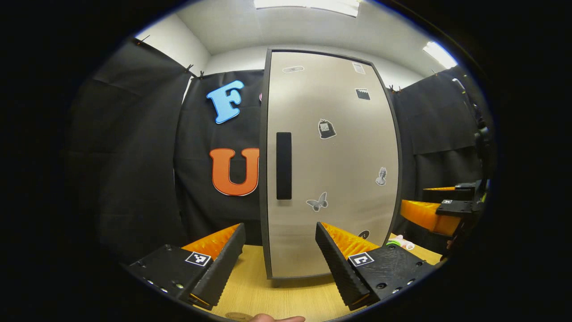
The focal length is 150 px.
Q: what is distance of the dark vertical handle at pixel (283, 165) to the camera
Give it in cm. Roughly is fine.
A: Around 29 centimetres
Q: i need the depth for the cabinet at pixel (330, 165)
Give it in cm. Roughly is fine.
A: Around 29 centimetres
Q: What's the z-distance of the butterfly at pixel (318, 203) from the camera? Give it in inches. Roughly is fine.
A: Around 11 inches
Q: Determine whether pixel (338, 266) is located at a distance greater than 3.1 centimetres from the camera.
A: Yes
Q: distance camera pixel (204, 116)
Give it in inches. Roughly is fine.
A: Around 29 inches
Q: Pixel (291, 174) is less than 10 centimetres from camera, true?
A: No
